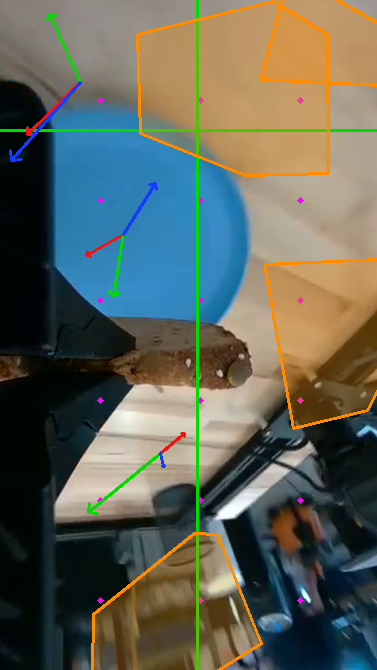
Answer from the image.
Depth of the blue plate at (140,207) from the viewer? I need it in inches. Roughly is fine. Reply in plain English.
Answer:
9 inches, roughly.
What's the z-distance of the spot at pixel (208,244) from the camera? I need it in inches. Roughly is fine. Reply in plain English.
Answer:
10 inches, roughly.
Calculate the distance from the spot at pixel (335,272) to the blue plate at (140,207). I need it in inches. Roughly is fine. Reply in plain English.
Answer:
My estimate is 9 inches.
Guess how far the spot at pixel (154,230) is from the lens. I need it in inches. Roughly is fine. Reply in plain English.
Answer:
Somewhere near 10 inches.
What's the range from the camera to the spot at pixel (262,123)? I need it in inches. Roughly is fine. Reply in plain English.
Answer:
9 inches or so.
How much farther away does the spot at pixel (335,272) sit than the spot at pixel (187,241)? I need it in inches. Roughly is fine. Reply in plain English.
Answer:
Depth difference is 4 inches.
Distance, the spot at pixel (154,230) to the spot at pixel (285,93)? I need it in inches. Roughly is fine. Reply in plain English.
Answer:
Straight line: 5 inches.
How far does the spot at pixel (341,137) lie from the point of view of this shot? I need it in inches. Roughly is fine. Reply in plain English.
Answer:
It's about 10 inches away.
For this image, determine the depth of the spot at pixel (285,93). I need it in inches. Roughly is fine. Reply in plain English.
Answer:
Looks like 9 inches.
